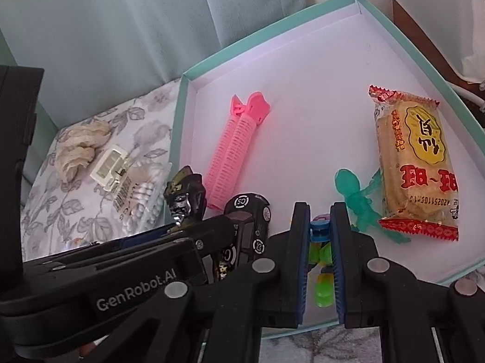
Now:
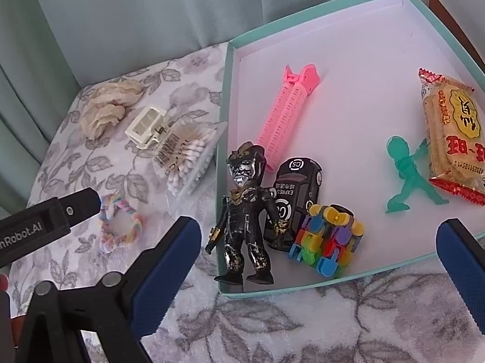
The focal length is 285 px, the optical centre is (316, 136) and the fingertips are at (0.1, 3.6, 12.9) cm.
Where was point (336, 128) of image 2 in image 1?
[287, 159]
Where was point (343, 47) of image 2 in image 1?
[296, 69]
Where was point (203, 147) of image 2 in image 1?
[151, 189]
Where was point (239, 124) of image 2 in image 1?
[193, 162]
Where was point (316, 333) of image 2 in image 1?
out of view
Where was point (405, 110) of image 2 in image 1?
[360, 134]
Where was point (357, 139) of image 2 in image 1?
[308, 171]
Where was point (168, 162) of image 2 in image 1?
[123, 206]
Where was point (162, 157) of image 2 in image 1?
[119, 201]
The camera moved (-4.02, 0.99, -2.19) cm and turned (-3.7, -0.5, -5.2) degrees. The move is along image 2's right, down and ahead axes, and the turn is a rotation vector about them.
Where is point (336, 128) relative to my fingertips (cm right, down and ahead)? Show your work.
Match in image 1: (287, 159)
Lens distortion: small
With the camera's turn undone = (287, 159) rotated by (3.7, 0.5, 5.2) degrees = (288, 138)
Parallax in x = 288 - 336 = -48 px
Pixels from centre = 288 - 316 = -28 px
Depth = (focal length × move right - pixels from centre × move ahead) / parallax = (285 × (-4.02) - (-28) × (-2.19)) / (-48) = (-1145.7 - 61.32) / (-48) = -1207.02 / (-48) = 25.1 cm
Right of the camera = (x - centre x) × depth / focal length = (336 - 316) × 25.1 / 285 = 1.8 cm
Down from the camera = (y - centre y) × depth / focal length = (128 - 136) × 25.1 / 285 = -0.7 cm
Offset = (right, down, depth) - fingertips = (1.8, -0.7, 25.1) - (0.1, 3.6, 12.9) = (1.7, -4.3, 12.2) cm
Between the fingers? no
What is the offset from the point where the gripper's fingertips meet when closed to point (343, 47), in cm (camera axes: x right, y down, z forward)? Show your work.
Match in image 1: (296, 69)
Lens distortion: small
With the camera's turn undone = (296, 69) rotated by (3.7, 0.5, 5.2) degrees = (305, 48)
Parallax in x = 305 - 343 = -38 px
Pixels from centre = 305 - 316 = -11 px
Depth = (focal length × move right - pixels from centre × move ahead) / parallax = (285 × (-4.02) - (-11) × (-2.19)) / (-38) = (-1145.7 - 24.09) / (-38) = -1169.79 / (-38) = 30.8 cm
Right of the camera ≈ 3.1 cm
Down from the camera ≈ -9.9 cm
Offset = (right, down, depth) - fingertips = (3.1, -9.9, 30.8) - (0.1, 3.6, 12.9) = (3.0, -13.5, 17.9) cm
Between the fingers? no
